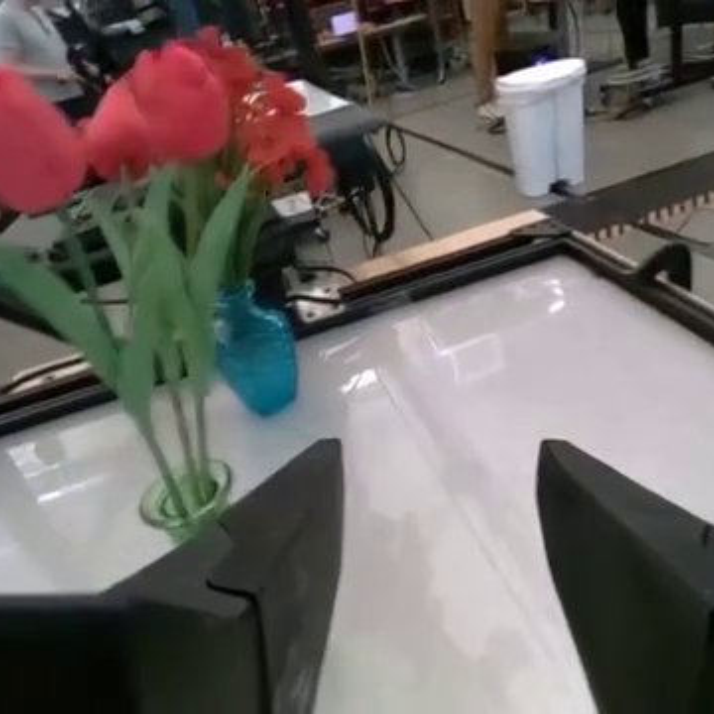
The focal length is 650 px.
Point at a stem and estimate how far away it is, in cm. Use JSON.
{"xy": [62, 211], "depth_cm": 22.2}
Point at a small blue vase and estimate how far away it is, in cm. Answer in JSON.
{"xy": [250, 328], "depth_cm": 59.7}
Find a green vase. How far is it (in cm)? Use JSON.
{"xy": [207, 486], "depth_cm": 33.7}
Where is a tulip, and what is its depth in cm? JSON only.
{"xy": [12, 135], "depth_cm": 19.4}
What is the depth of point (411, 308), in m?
0.772
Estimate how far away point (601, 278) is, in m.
0.726
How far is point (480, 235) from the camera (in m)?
0.895
